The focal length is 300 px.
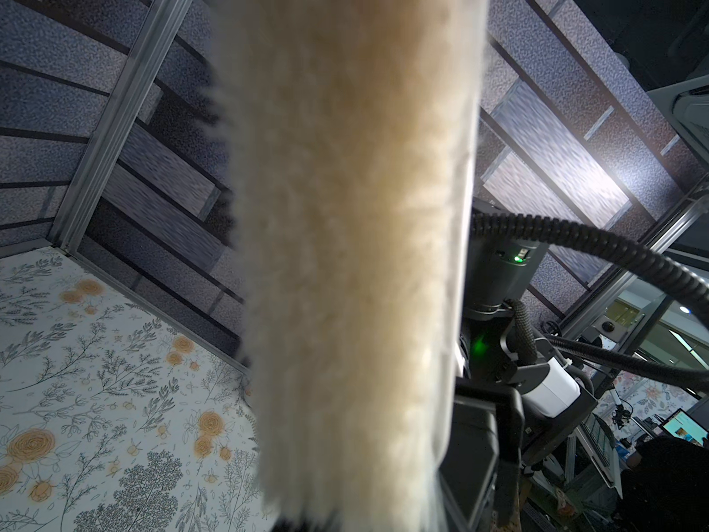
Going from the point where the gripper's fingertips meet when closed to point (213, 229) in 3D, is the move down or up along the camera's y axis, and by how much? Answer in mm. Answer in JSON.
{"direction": "up", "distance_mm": 124}

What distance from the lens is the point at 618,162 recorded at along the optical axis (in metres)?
0.59

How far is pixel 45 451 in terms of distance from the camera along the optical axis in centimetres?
38.0

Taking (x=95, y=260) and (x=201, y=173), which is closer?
(x=201, y=173)

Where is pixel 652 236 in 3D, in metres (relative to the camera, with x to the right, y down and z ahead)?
(0.645, -0.061, 0.622)

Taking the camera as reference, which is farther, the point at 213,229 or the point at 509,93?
the point at 213,229

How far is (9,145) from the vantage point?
0.47 metres

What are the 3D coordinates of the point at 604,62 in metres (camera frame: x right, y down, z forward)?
(0.469, -0.357, 0.541)

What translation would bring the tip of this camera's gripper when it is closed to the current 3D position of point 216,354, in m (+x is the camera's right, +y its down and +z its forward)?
(-0.304, 0.131, 0.569)

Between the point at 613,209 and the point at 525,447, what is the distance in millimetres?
545

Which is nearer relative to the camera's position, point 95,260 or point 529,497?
point 529,497

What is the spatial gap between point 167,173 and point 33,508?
52.2 centimetres

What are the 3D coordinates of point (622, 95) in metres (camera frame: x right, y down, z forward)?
(0.517, -0.307, 0.556)

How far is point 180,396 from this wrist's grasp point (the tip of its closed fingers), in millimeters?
569

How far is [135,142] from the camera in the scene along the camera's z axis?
620mm

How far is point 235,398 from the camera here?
61.1cm

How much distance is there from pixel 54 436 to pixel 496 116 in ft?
2.75

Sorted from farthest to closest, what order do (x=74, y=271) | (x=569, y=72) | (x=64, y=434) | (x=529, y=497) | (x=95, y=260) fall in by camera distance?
1. (x=95, y=260)
2. (x=74, y=271)
3. (x=569, y=72)
4. (x=64, y=434)
5. (x=529, y=497)

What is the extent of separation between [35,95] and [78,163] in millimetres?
158

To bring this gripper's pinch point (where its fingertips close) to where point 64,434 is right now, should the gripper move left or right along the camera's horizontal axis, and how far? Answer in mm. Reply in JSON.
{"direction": "left", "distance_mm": 381}

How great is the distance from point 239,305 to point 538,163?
71.4 cm

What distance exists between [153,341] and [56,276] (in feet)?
0.65

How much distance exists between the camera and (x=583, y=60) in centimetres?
54.2

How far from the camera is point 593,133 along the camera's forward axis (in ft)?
1.89

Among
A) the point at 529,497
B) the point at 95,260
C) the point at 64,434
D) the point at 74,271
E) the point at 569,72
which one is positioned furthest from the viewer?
the point at 95,260

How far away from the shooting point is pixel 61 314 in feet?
1.70

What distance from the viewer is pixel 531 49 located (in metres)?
0.54
